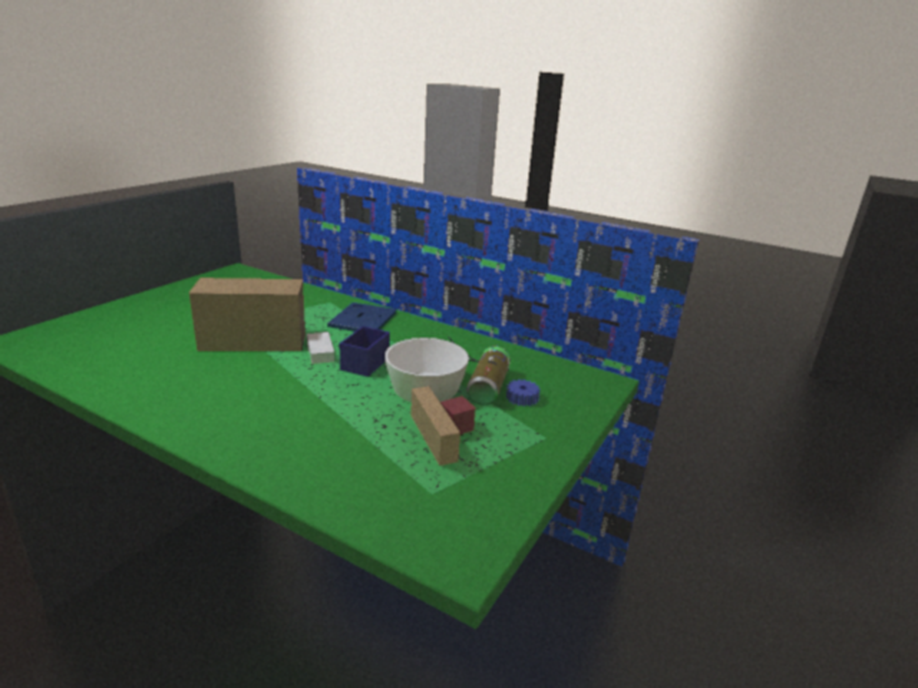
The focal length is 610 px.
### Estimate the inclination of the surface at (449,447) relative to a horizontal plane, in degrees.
90

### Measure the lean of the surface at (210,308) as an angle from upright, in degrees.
0

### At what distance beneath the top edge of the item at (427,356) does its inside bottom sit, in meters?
0.061

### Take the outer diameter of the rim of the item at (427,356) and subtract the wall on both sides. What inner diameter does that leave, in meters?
0.137

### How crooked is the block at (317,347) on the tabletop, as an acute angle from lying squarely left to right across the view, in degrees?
72

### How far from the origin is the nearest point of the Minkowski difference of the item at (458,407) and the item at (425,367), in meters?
0.043

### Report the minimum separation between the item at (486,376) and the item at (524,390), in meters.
0.009

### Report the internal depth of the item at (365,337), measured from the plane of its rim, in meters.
0.053

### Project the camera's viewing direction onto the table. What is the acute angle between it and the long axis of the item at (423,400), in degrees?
23

